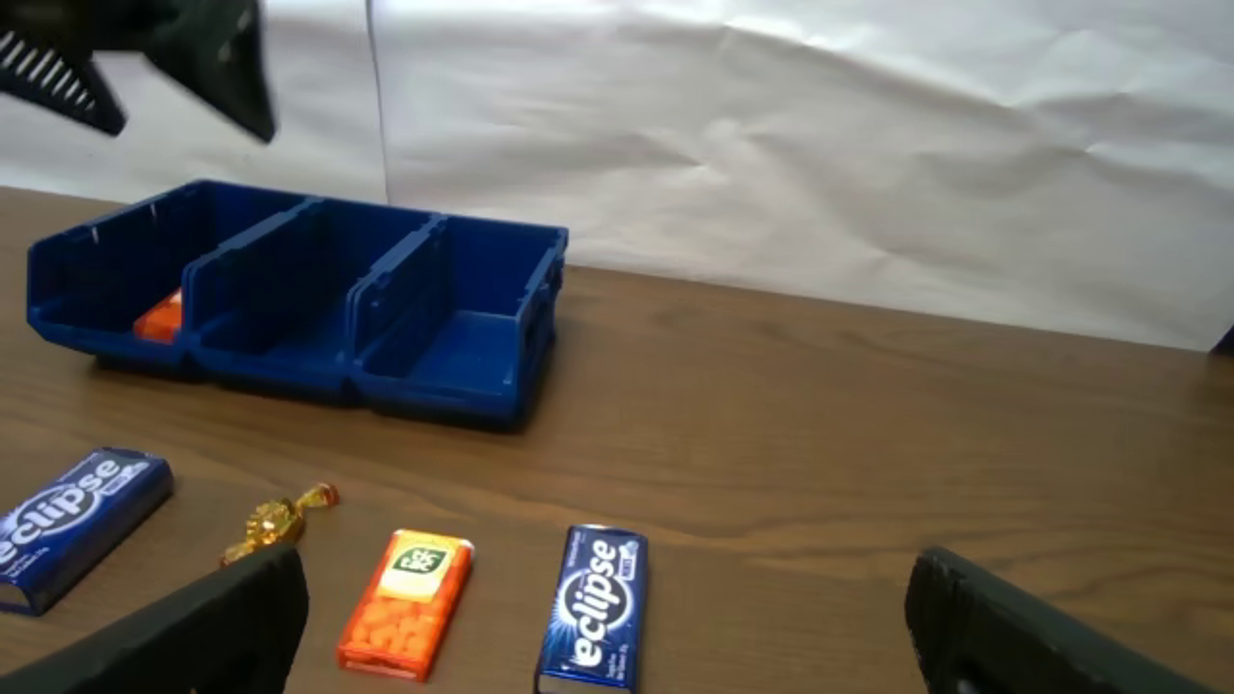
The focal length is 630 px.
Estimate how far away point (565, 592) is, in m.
0.26
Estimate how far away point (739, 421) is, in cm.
42.8
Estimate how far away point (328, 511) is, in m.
0.32
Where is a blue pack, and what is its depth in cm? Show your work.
Position in the image: (594, 608)
Opposite edges: (553, 607), (643, 616)
Apparent size = sqrt((643 - 553)**2 + (616 - 607)**2) = 90 px
Physical size ~ 3.7 cm
Depth = focal length * physical size / apparent size = 630 * 3.7 / 90 = 25.9 cm
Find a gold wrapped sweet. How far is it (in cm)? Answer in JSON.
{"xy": [280, 521], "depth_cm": 29.7}
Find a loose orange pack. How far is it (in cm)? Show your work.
Position in the image: (407, 602)
Opposite edges: (366, 588), (450, 622)
Apparent size = sqrt((450 - 366)**2 + (622 - 588)**2) = 91 px
Physical size ~ 3.9 cm
Depth = focal length * physical size / apparent size = 630 * 3.9 / 91 = 27.0 cm
